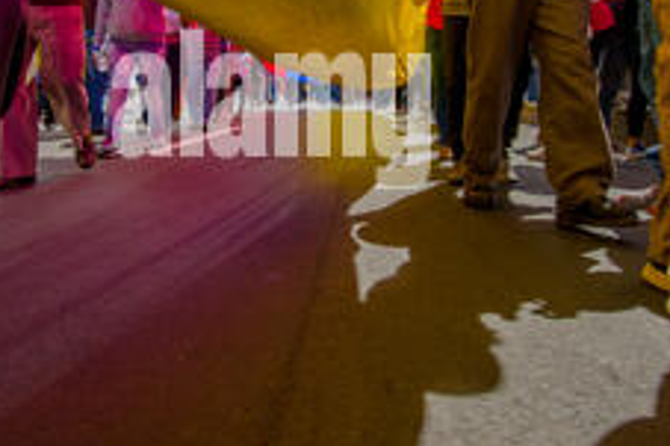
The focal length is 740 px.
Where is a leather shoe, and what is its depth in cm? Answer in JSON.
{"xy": [597, 214], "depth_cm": 223.6}
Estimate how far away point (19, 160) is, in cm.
304.8
